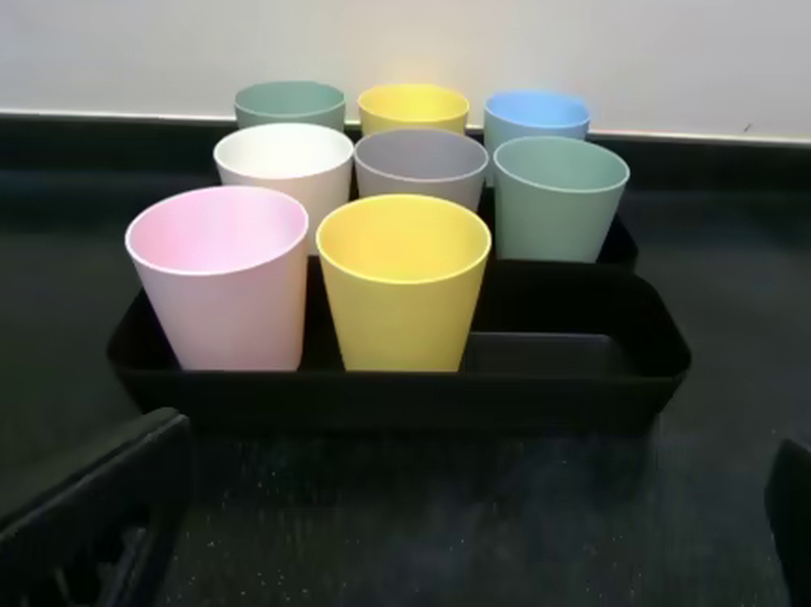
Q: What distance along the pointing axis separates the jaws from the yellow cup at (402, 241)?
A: 19.7 cm
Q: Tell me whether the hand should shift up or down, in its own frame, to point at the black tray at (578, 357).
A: Down
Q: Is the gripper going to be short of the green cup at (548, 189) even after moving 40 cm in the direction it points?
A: No
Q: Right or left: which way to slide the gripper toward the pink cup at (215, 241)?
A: Left
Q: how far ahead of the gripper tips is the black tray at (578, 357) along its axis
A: 21.6 cm
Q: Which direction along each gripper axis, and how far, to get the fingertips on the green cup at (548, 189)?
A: Right: 3.7 cm, down: 3.2 cm, forward: 24.4 cm
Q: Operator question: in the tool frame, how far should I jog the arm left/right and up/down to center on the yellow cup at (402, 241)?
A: Left: 3.6 cm, down: 4.4 cm
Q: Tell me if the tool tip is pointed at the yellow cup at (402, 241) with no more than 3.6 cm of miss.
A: No
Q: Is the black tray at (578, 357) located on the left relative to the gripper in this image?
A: No
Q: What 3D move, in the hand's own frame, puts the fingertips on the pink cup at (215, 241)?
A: Left: 12.5 cm, down: 4.2 cm, forward: 18.8 cm
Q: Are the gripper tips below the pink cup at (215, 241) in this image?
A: Yes
